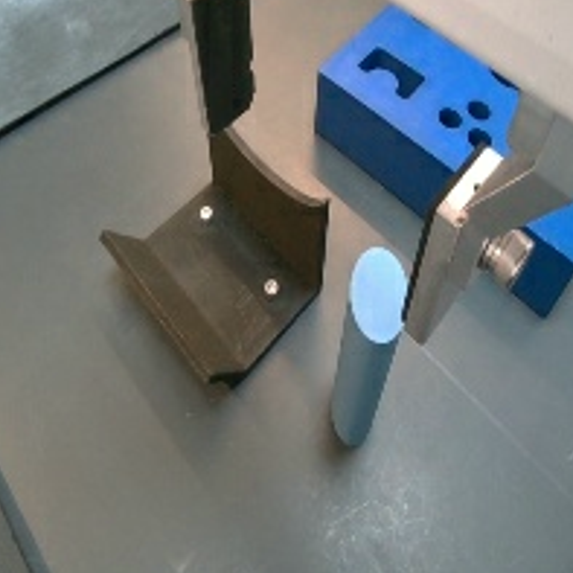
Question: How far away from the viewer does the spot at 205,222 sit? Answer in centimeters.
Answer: The depth is 36.0cm.

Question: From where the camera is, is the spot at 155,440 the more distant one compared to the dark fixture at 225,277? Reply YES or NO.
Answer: NO

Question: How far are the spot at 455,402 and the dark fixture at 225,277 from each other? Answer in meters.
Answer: It's about 0.175m.

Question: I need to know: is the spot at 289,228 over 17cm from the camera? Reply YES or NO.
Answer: YES

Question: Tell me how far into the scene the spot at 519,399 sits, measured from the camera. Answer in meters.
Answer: Maybe 0.304m.

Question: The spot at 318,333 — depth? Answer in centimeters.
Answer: 32.6cm or so.

